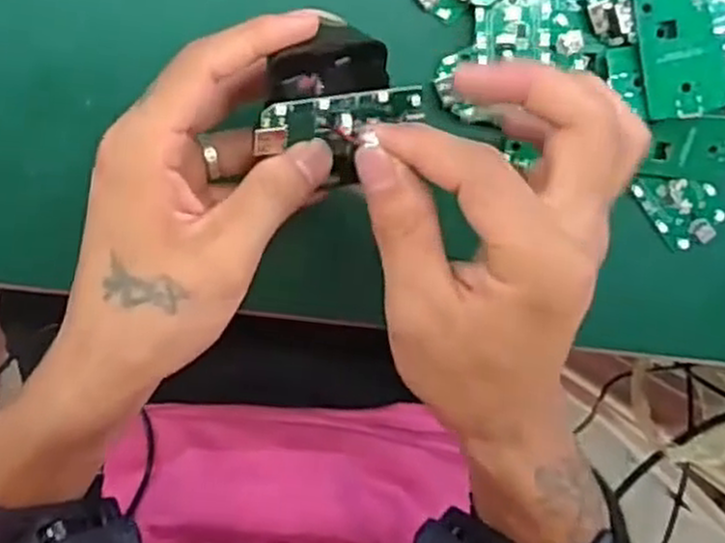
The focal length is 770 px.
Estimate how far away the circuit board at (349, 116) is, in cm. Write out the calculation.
Opposite edges: (253, 131), (423, 107)
Physical size ≈ 6.2 cm
Size in pixels = √((423 - 253)² + (131 - 107)²) = 172 px
Distance = focal length × physical size / size in pixels = 770 × 6.2 / 172 = 27.8 cm
